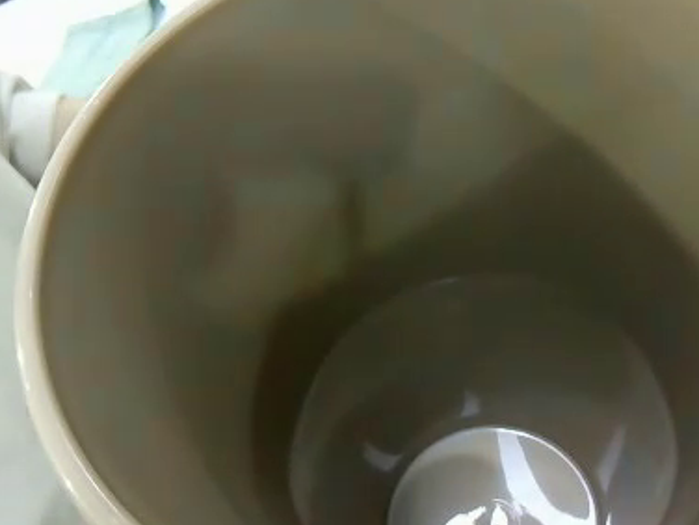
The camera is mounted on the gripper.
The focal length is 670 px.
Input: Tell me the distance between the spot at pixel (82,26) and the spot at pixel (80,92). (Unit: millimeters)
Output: 186 millimeters
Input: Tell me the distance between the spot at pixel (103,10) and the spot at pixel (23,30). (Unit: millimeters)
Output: 226 millimeters
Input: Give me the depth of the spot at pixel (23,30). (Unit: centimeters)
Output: 111.1 centimeters
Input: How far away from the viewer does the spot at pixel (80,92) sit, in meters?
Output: 0.860 meters
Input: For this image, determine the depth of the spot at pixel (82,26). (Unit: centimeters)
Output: 97.3 centimeters
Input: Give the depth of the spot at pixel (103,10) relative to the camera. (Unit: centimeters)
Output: 101.4 centimeters
